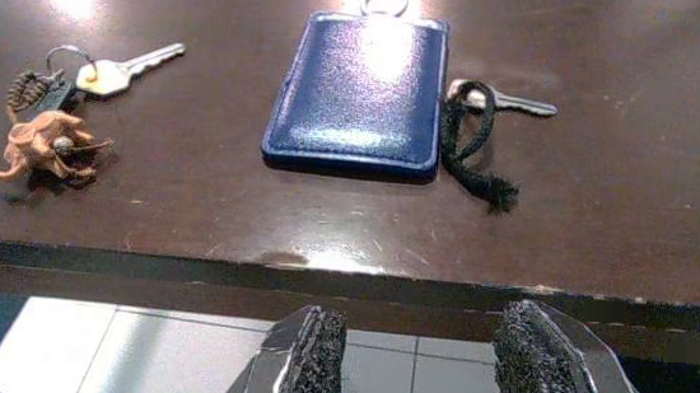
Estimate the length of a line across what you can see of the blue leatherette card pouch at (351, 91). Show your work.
True size ≈ 6.8 cm
Edge pixels: (283, 85), (440, 100)
Size in the image = √((440 − 283)² + (100 − 85)²) = 158 px
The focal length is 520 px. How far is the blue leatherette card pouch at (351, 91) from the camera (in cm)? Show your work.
Distance = focal length × true size ÷ size in the image = 520 × 6.8 ÷ 158 = 22.4 cm
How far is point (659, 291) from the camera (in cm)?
17.6
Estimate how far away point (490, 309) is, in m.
0.187
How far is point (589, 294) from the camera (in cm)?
17.5
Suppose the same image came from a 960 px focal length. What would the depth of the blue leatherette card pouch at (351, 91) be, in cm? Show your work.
Distance = focal length × true size ÷ size in the image = 960 × 6.8 ÷ 158 = 41.3 cm
